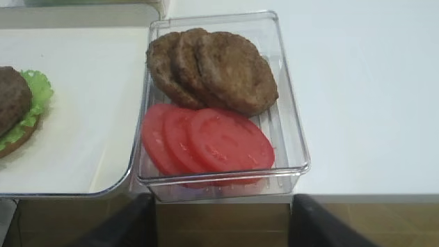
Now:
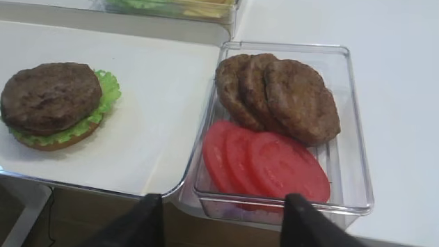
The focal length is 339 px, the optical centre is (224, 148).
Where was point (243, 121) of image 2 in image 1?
[181, 101]
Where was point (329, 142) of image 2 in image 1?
[270, 109]
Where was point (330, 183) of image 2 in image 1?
[274, 148]
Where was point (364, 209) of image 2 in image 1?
[303, 168]
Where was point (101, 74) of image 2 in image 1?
[30, 74]
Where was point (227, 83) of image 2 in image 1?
[158, 64]
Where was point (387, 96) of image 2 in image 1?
[321, 55]
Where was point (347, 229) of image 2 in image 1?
[295, 189]
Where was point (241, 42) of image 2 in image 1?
[169, 20]
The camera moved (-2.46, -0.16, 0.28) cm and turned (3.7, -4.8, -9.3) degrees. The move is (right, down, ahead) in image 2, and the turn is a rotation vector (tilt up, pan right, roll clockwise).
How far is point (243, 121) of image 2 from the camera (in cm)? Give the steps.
Match in image 1: (181, 101)
Lens distortion: small
Without the rotation = (181, 101) rotated by (-3.7, 4.8, 9.3) degrees = (216, 119)
Disparity in x = 216 − 243 = -27 px
Pixels from centre = 216 − 224 = -8 px
Depth = (focal length × move right − pixels from centre × move ahead) ÷ disparity = (339 × (-2.46) − (-8) × 0.28) ÷ (-27) = (-833.94 − (-2.24)) ÷ (-27) = -831.7 ÷ (-27) = 30.8 cm
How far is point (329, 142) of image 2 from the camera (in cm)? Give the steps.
Match in image 1: (270, 109)
Lens distortion: small
Without the rotation = (270, 109) rotated by (-3.7, 4.8, 9.3) degrees = (303, 141)
Disparity in x = 303 − 329 = -26 px
Pixels from centre = 303 − 224 = 79 px
Depth = (focal length × move right − pixels from centre × move ahead) ÷ disparity = (339 × (-2.46) − 79 × 0.28) ÷ (-26) = (-833.94 − 22.12) ÷ (-26) = -856.06 ÷ (-26) = 32.9 cm
